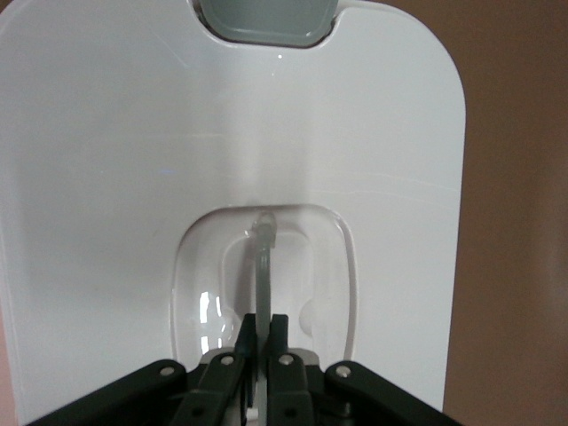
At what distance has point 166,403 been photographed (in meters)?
0.107

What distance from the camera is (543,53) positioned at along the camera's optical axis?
37.8cm

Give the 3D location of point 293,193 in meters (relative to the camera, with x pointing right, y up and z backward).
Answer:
(0.004, 0.015, -0.211)

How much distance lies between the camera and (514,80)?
376mm

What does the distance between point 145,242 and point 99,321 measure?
5.0 cm

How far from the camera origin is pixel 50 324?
183 mm

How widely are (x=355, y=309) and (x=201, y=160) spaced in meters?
0.133

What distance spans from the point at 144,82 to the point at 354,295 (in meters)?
0.173

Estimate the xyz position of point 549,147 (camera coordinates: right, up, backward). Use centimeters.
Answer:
(31.9, 8.4, -41.4)

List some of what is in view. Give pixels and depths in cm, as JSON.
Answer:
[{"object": "white lid", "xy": [133, 160], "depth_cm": 17.4}]

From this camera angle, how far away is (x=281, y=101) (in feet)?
0.653

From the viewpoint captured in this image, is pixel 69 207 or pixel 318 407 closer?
pixel 318 407

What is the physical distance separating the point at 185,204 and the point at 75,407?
4.11 inches

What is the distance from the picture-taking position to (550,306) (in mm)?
443

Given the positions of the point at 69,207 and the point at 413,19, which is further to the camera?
the point at 413,19

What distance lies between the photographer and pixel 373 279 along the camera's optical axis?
242 mm

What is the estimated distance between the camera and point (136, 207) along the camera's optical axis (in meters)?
0.174

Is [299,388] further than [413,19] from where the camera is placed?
No
